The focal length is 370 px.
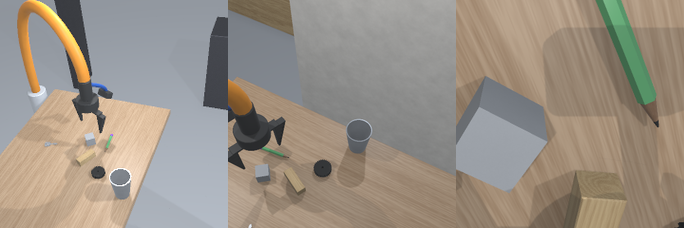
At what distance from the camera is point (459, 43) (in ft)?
0.58

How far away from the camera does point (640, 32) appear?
0.18 metres

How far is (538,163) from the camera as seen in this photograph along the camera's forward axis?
215 millimetres

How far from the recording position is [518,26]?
17.6cm
